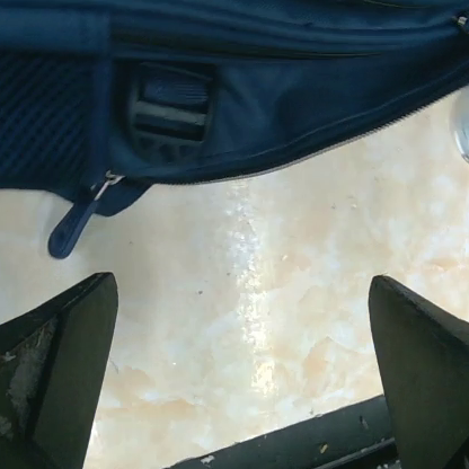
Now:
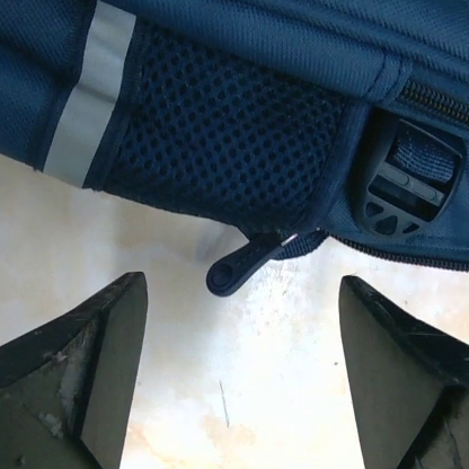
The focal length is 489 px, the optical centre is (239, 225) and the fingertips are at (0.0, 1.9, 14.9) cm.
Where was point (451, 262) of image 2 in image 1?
[244, 170]
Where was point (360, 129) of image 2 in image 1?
[108, 80]
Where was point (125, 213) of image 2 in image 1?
out of view
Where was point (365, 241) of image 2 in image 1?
[162, 174]
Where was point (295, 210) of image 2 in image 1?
[72, 161]
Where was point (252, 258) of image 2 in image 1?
[76, 218]
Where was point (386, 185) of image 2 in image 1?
[149, 120]
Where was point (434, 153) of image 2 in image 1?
[184, 83]
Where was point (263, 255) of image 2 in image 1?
[82, 213]
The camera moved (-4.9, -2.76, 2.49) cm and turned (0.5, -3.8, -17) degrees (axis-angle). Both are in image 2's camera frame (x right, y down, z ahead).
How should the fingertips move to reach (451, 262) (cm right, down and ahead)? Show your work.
Match in image 1: (244, 170)
Lens distortion: small
With the camera's turn undone = (244, 170) rotated by (-0.5, 3.8, 17) degrees = (291, 183)
Disparity in x = 291 − 451 = -160 px
Pixels from centre = 291 − 239 = 52 px
Depth = (focal length × move right − pixels from centre × move ahead) ÷ disparity = (489 × (-4.9) − 52 × 2.49) ÷ (-160) = (-2396.1 − 129.48) ÷ (-160) = -2525.58 ÷ (-160) = 15.8 cm
Right of the camera = (x − centre x) × depth ÷ focal length = (451 − 239) × 15.8 ÷ 489 = 6.8 cm
Down from the camera = (y − centre y) × depth ÷ focal length = (262 − 225) × 15.8 ÷ 489 = 1.2 cm
From the fingertips = (right, down, depth) − fingertips = (6.8, 1.2, 15.8) − (0.0, 1.9, 14.9) = (6.8, -0.7, 0.9) cm
Would the fingertips close on that exact spot? no
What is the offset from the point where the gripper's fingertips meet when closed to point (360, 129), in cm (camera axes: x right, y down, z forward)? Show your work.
Match in image 1: (108, 80)
Lens distortion: small
With the camera's turn undone = (108, 80) rotated by (-0.5, 3.8, 17) degrees = (188, 60)
Disparity in x = 188 − 360 = -172 px
Pixels from centre = 188 − 239 = -51 px
Depth = (focal length × move right − pixels from centre × move ahead) ÷ disparity = (489 × (-4.9) − (-51) × 2.49) ÷ (-172) = (-2396.1 − (-126.99)) ÷ (-172) = -2269.11 ÷ (-172) = 13.2 cm
Right of the camera = (x − centre x) × depth ÷ focal length = (360 − 239) × 13.2 ÷ 489 = 3.3 cm
Down from the camera = (y − centre y) × depth ÷ focal length = (129 − 225) × 13.2 ÷ 489 = -2.6 cm
From the fingertips = (right, down, depth) − fingertips = (3.3, -2.6, 13.2) − (0.0, 1.9, 14.9) = (3.3, -4.5, -1.7) cm
Would the fingertips close on that exact spot? no
